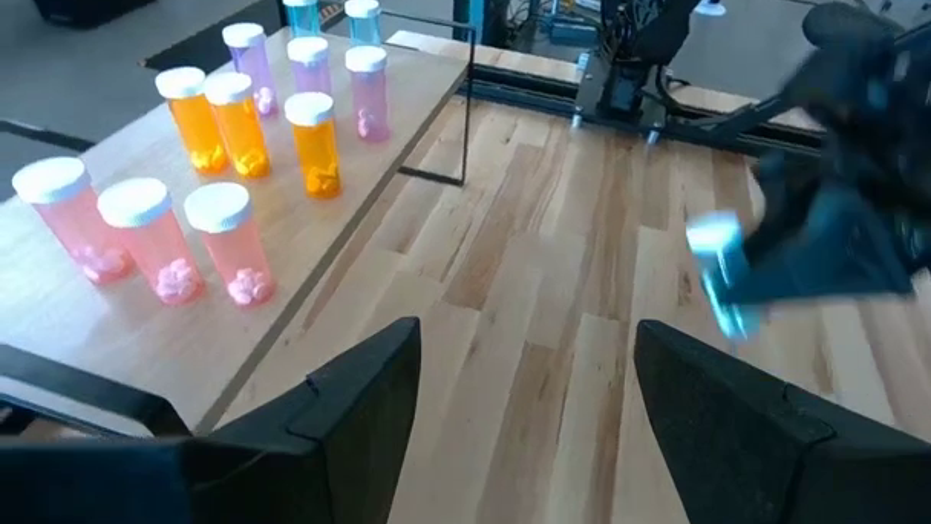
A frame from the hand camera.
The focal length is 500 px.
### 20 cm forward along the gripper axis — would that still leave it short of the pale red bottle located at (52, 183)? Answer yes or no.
No.

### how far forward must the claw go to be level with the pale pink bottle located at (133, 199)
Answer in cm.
Around 11.0 cm forward.

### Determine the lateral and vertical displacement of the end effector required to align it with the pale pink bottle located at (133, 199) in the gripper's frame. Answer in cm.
Roughly 16.5 cm left and 0.6 cm up.

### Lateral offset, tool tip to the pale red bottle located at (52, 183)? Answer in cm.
My estimate is 20.4 cm left.

